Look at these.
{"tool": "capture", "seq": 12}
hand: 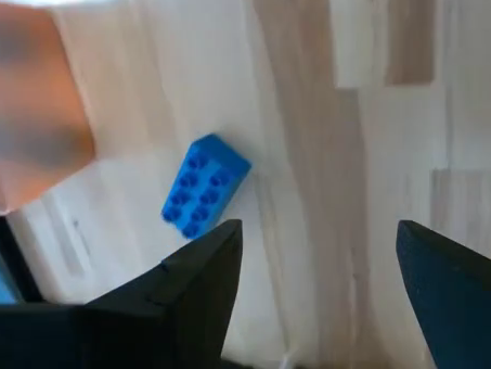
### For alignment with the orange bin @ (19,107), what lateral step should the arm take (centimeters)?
17.5 cm left, approximately.

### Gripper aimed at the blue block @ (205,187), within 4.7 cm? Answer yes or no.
no

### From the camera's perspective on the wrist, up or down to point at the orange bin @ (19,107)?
It has to go up to point at the orange bin @ (19,107).

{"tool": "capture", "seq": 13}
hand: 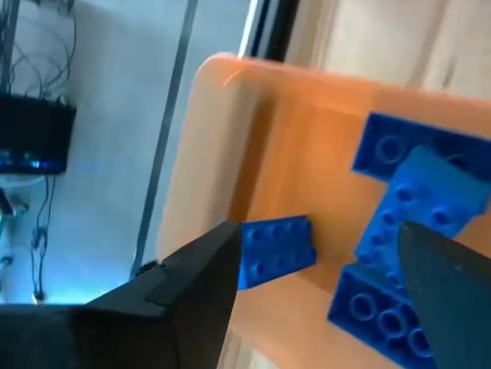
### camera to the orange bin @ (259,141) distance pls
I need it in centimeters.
Maybe 23.9 cm.

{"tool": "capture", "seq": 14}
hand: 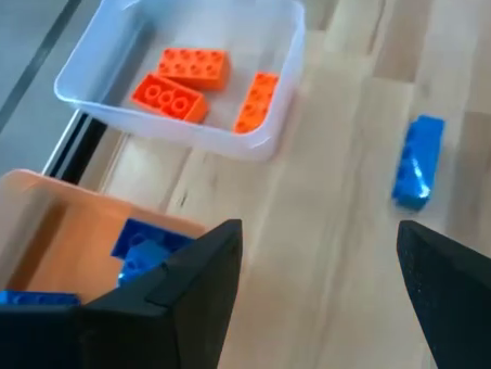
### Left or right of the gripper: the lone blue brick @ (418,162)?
The answer is right.

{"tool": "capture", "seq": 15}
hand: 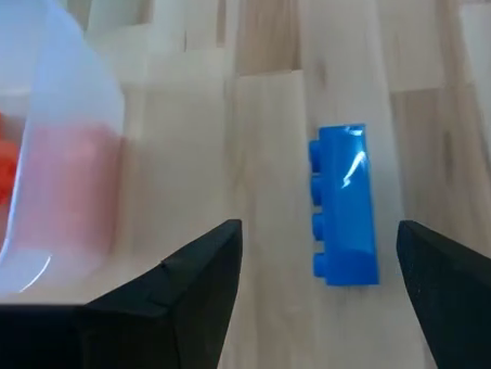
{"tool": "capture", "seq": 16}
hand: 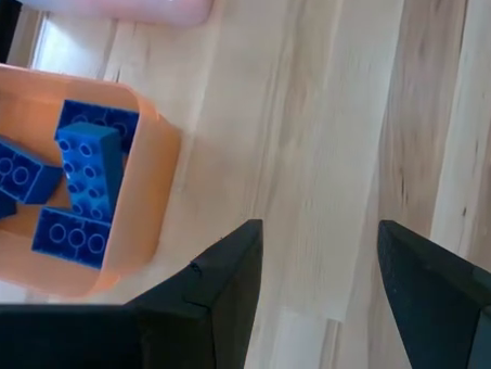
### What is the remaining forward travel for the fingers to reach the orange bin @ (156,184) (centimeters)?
Approx. 12.7 cm.

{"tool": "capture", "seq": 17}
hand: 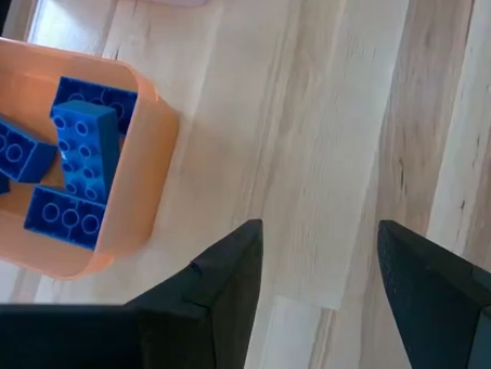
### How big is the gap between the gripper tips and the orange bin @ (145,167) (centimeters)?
It's 15.8 cm.

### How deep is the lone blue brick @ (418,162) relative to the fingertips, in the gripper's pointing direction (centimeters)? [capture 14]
14.5 cm ahead.

